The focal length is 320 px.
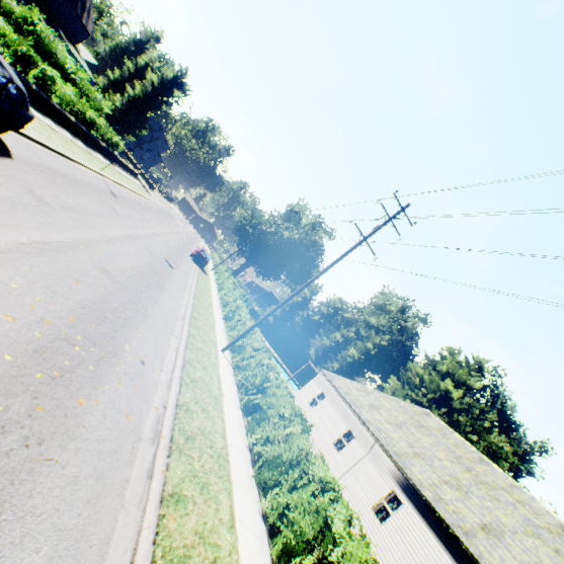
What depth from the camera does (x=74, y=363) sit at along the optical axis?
5.43 meters

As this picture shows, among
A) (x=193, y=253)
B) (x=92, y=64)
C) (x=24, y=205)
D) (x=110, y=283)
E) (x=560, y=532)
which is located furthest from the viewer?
(x=92, y=64)

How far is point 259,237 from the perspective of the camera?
6443cm

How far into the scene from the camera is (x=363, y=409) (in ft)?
70.8

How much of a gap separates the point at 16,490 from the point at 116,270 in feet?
26.5

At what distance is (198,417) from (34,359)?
4.23 metres

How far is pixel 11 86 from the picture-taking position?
815 cm

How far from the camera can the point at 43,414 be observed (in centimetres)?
418

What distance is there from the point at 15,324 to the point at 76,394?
1.35 metres

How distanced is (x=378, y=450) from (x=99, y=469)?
17152 millimetres

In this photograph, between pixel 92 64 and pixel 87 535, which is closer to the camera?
pixel 87 535

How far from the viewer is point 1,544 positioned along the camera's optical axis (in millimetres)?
2867

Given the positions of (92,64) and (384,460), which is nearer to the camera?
(384,460)

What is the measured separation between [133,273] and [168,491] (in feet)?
27.7

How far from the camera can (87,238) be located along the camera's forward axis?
1016 centimetres

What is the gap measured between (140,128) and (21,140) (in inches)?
1854

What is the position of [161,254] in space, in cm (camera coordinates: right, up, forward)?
(-728, 165, 1981)

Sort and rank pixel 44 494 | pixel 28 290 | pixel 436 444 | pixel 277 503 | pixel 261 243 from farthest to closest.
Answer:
1. pixel 261 243
2. pixel 436 444
3. pixel 277 503
4. pixel 28 290
5. pixel 44 494

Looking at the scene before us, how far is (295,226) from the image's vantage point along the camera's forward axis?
229 ft

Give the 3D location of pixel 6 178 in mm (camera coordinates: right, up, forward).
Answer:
(-6675, 2504, 8025)

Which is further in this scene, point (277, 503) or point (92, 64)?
point (92, 64)

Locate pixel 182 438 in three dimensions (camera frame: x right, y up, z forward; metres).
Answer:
(-1.99, -3.17, 6.59)

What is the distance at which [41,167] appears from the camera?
1099 centimetres
